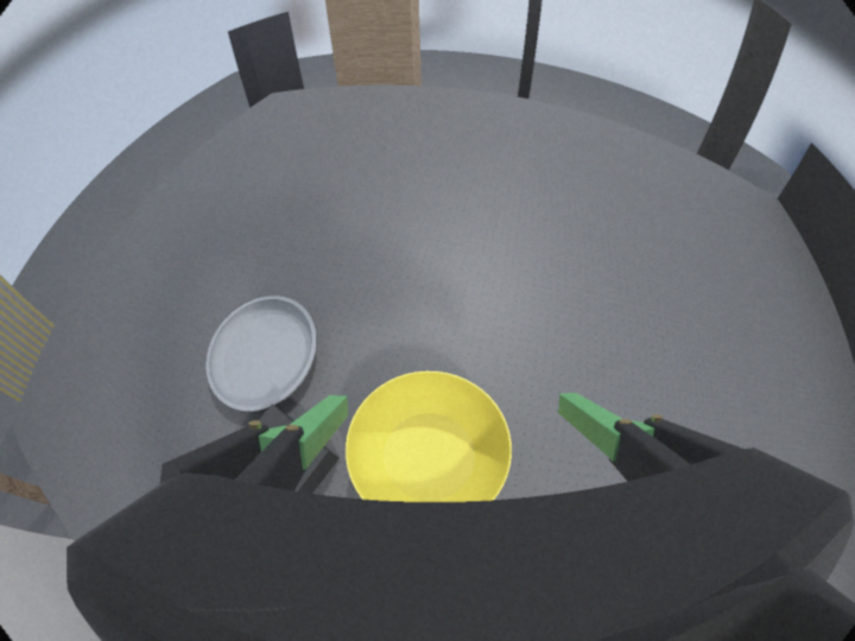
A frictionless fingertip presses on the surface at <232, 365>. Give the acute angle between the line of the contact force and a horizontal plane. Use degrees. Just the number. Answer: 90
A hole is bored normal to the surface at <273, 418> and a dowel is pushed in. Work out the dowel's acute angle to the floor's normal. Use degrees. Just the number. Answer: 1
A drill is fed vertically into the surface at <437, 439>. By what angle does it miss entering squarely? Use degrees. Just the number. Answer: 0
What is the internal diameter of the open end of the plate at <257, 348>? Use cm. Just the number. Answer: 12
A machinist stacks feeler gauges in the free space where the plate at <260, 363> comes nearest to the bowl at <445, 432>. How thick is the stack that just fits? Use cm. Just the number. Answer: 8
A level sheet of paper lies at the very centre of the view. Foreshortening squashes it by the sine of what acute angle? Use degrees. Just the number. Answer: 58
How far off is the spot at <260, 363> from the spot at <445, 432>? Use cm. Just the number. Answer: 20
